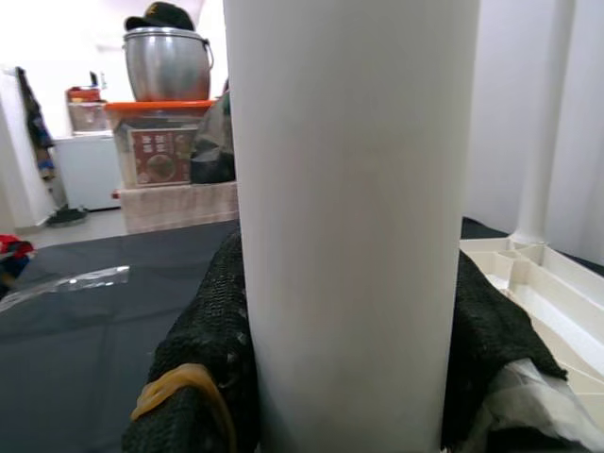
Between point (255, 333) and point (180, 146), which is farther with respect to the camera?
point (180, 146)

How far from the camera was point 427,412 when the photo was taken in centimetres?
6.0

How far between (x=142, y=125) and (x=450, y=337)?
48.29 inches

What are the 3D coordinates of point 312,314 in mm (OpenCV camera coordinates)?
(2, 13, 54)

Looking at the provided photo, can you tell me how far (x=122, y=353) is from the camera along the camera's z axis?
1.247 ft

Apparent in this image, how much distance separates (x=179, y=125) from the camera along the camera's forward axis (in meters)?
1.167

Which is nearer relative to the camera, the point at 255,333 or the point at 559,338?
the point at 255,333

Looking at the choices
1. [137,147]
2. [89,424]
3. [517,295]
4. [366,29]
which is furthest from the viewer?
[137,147]

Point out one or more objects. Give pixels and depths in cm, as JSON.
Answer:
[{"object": "white cylindrical table leg", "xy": [350, 216], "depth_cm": 5.6}]

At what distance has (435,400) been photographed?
0.061m

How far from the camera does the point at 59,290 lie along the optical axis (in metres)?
0.513

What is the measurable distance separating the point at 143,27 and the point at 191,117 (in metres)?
0.302

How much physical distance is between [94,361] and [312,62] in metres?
0.406

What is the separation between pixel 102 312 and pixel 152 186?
79.5 cm

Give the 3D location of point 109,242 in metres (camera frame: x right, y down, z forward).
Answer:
(-0.353, 0.040, 0.703)

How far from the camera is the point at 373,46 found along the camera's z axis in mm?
53

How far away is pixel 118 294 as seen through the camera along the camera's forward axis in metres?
0.493

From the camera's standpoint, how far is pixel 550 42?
1.557 ft
